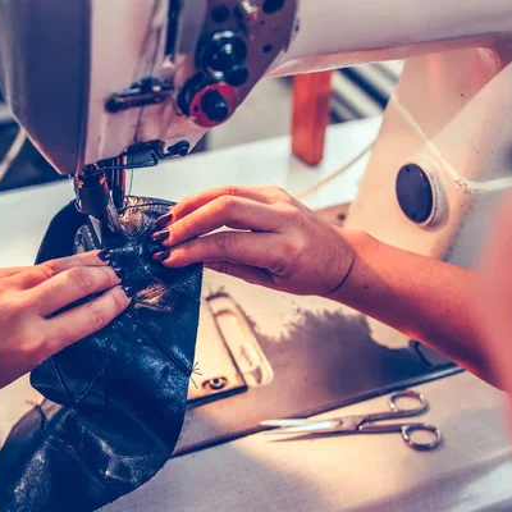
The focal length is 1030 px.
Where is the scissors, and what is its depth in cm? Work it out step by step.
Pixel: (370, 424)
Edge pixels: (260, 424), (435, 426)
Span in the image = √((435 − 260)² + (426 − 424)²) = 175 px
Physical span ≈ 14.6 cm
Depth = focal length × physical span ÷ span in the image = 1030 × 14.6 ÷ 175 = 85.9 cm
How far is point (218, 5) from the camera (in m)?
0.707
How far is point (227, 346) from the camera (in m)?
0.920
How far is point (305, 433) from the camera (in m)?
0.856
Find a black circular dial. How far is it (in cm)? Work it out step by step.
Pixel: (222, 54)
Edge pixels: (201, 68), (241, 39)
Span in the image = √((241 − 201)² + (68 − 39)²) = 49 px
Physical span ≈ 3.5 cm
Depth = focal length × physical span ÷ span in the image = 1030 × 3.5 ÷ 49 = 73.6 cm
